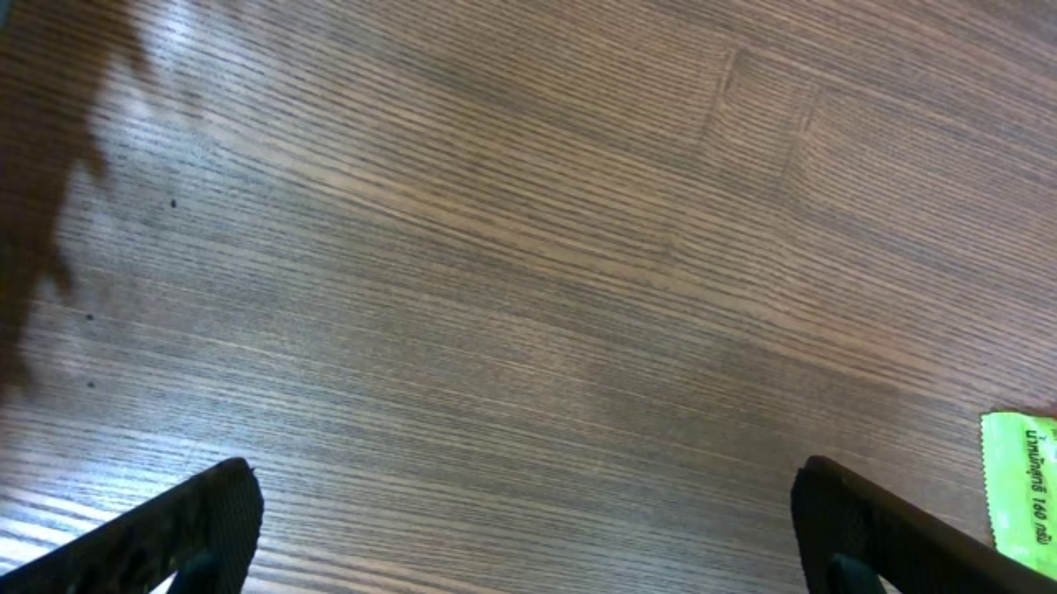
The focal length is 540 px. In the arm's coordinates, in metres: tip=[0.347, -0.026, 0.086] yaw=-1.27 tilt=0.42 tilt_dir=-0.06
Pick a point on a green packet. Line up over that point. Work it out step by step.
Green packet: at (1018, 436)
Spot straight below the gripper: (484, 373)
Gap right in the image ≈ 0.225 m
Gap up in the image ≈ -0.032 m
Image right, in the arm's axes = (cos(yaw), sin(yaw)) = (cos(-1.27), sin(-1.27)) = (0.296, -0.955)
Image up, in the arm's axes = (-sin(yaw), cos(yaw)) = (0.955, 0.296)
Move = gap right · image right + gap up · image up = 0.225 · (0.296, -0.955) + (-0.032) · (0.955, 0.296) = (0.036, -0.224) m
New position = tip + move = (0.347, -0.026) + (0.036, -0.224) = (0.383, -0.250) m
Length of the move = √(0.036² + (-0.224)²) = 0.227 m
Already lined up (within 0.02 m)? 0.227 ≥ 0.02, so no
